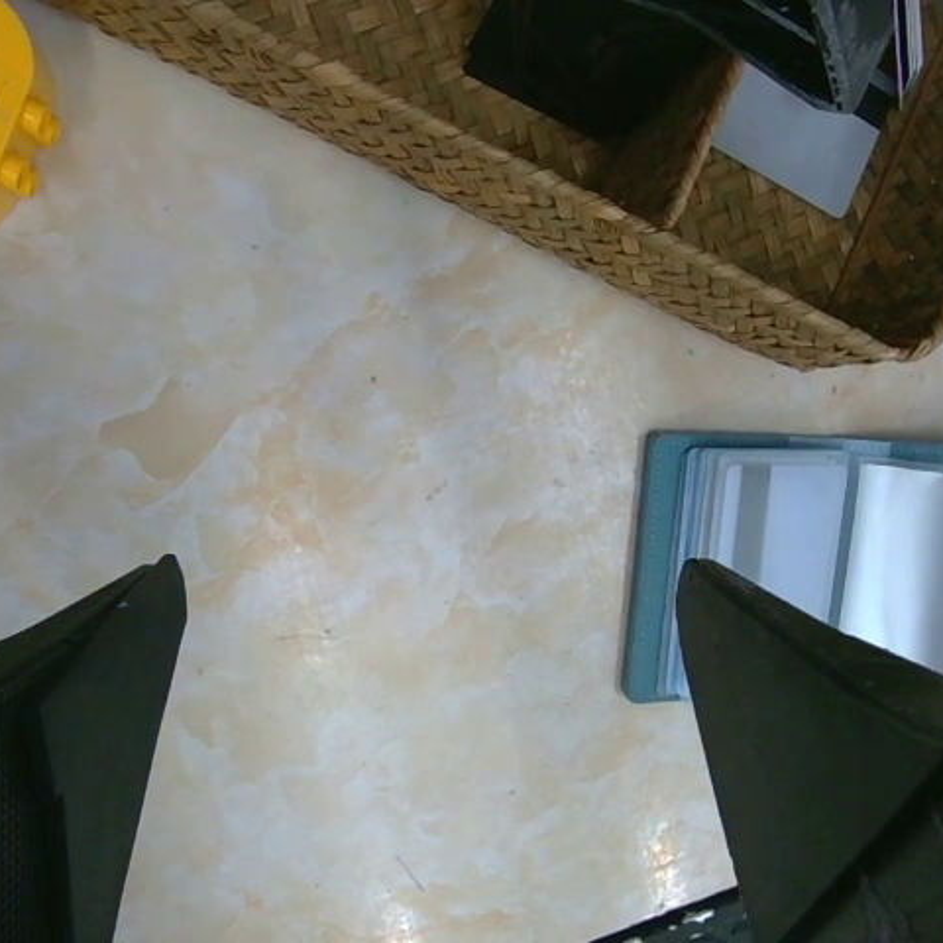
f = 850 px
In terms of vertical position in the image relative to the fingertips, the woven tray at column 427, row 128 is further up.
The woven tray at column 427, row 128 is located 129 millimeters from the end effector's fingertips.
